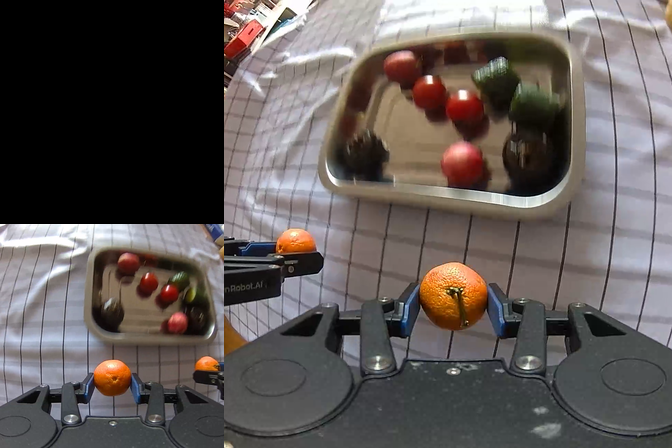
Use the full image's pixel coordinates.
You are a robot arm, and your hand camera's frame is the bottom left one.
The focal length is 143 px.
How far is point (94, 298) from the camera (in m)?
0.217
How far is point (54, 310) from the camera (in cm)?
23.2
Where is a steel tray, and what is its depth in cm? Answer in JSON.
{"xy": [91, 298], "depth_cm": 20.7}
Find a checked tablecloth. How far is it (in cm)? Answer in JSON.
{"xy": [17, 304], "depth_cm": 22.4}
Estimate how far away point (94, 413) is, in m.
0.220
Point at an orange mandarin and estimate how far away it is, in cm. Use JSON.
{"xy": [112, 377], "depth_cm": 13.2}
